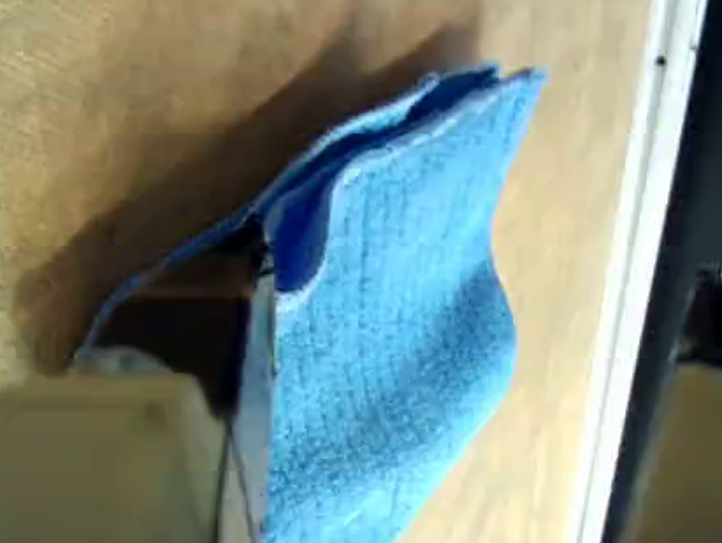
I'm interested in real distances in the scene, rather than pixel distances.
I'd like to know the distance between the spot at pixel 65,202 and the spot at pixel 657,88.
About 41.5cm

Nearer to camera: the spot at pixel 685,204, or the spot at pixel 657,88?
The spot at pixel 657,88

Which is the more distant of the spot at pixel 659,104 and the spot at pixel 148,11?
The spot at pixel 659,104

how far away is the spot at pixel 67,21 from the camera in this shot
About 14.4cm

Tell me how far into the scene the spot at pixel 65,202 sits, measured from the camera.
About 15.5cm

What depth would a depth sensor at the camera report for the spot at pixel 25,44?
About 13.9cm

